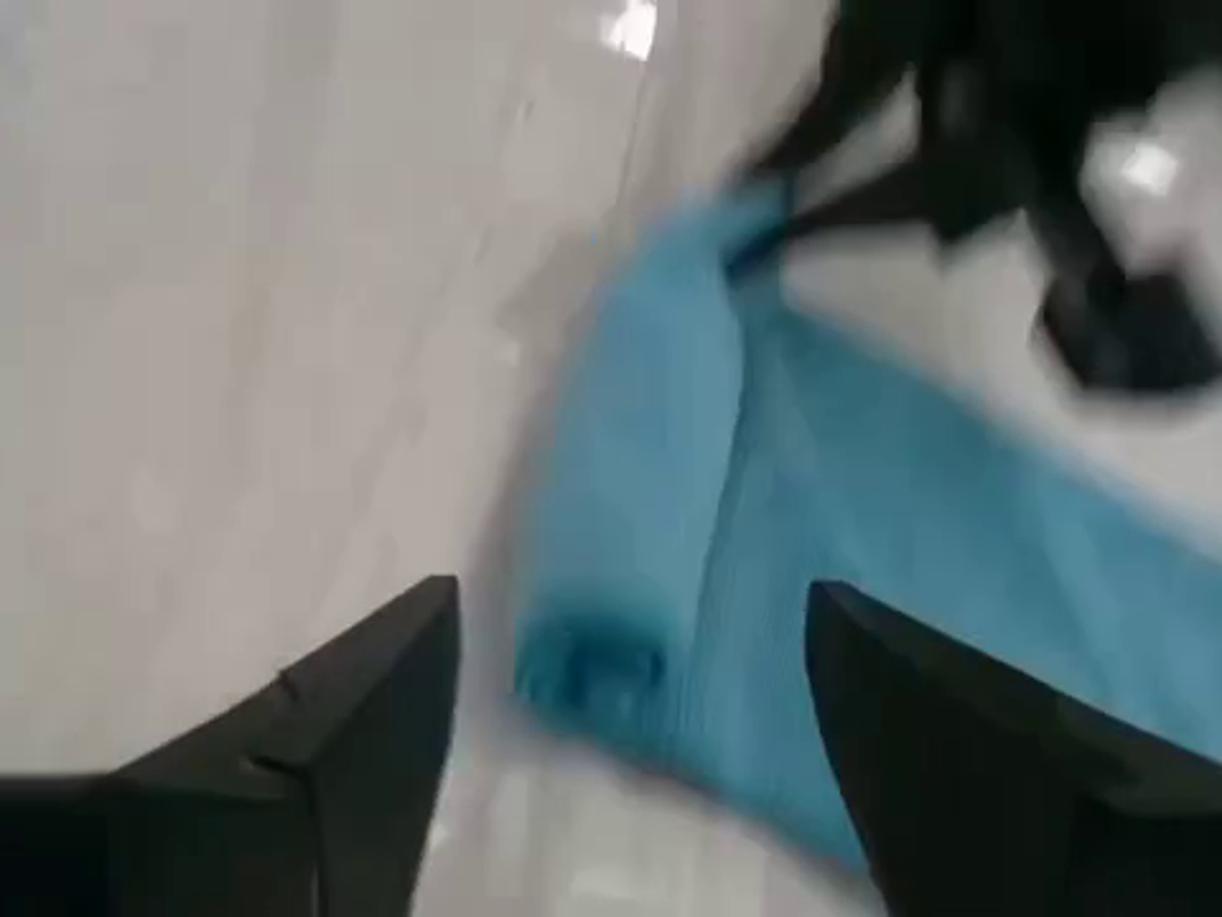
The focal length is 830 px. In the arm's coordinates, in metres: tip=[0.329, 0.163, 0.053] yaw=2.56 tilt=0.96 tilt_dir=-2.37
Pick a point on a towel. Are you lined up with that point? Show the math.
Towel: pixel (762, 587)
Spot straight below the gripper: (515, 728)
Offset right in the picture ~ 0.062 m
Offset up in the picture ~ 0.039 m
Picture right, in the arm's axes = (cos(yaw), sin(yaw)) = (cos(2.56), sin(2.56)) = (-0.836, 0.549)
Picture up, in the arm's axes = (-sin(yaw), cos(yaw)) = (-0.549, -0.836)
Move = offset right * picture right + offset up * picture up = 0.062 * (-0.836, 0.549) + 0.039 * (-0.549, -0.836) = (-0.073, 0.001) m
Target = tip + move = (0.329, 0.163) + (-0.073, 0.001) = (0.256, 0.164) m
Distance to move = sqrt((-0.073)**2 + 0.001**2) = 0.073 m
Lined up (within 0.02 m)? 0.073 >= 0.02, so no
